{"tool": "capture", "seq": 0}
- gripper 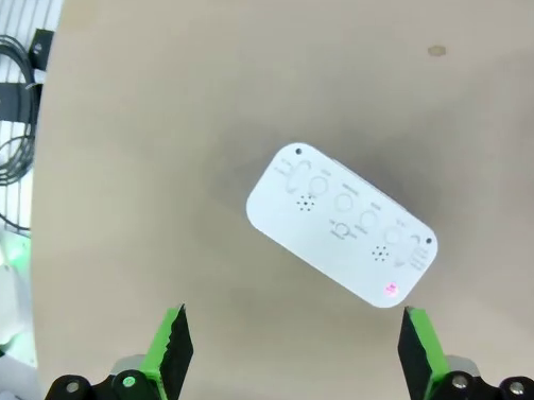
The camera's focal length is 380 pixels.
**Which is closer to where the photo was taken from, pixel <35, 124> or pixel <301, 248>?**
pixel <301, 248>

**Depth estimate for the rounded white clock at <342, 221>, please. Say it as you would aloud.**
twenty-six centimetres

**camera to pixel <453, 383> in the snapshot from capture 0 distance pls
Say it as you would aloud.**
nine centimetres

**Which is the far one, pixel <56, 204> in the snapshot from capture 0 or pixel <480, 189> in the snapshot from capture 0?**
pixel <56, 204> in the snapshot from capture 0

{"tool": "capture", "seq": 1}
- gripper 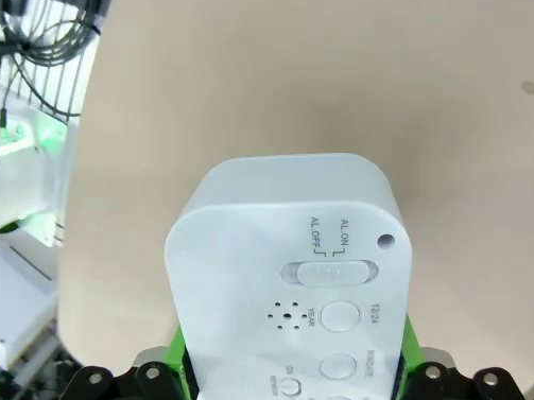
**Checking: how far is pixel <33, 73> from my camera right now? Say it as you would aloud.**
fifty-one centimetres

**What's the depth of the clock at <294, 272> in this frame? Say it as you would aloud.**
nine centimetres

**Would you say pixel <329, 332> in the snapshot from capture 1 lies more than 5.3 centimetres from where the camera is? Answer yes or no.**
yes

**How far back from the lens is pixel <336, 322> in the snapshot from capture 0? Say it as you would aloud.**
thirty-two centimetres

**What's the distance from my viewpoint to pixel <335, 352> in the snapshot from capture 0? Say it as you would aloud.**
thirty-two centimetres

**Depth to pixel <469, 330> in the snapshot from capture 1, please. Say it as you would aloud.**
thirty-five centimetres

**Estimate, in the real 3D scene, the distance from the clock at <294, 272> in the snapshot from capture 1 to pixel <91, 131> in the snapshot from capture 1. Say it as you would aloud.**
thirty-three centimetres

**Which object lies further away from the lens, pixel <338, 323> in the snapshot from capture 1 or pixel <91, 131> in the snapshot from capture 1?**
pixel <91, 131> in the snapshot from capture 1

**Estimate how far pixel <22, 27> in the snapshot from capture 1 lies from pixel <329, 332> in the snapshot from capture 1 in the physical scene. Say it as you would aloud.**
sixty-three centimetres

